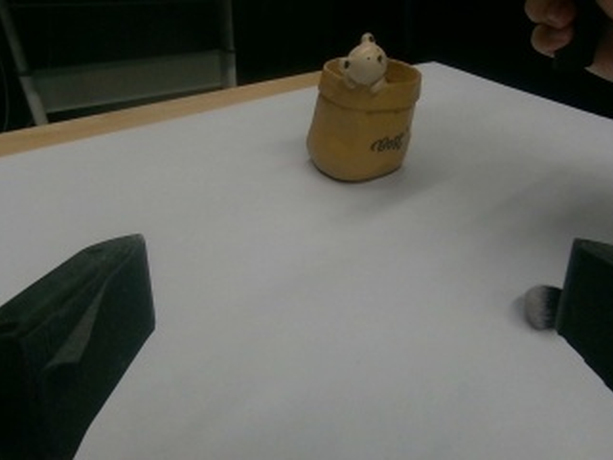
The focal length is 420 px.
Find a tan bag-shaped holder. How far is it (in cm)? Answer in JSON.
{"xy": [359, 138], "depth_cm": 30.4}
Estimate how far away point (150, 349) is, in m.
0.196
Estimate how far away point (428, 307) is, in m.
0.230
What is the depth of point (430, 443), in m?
0.171
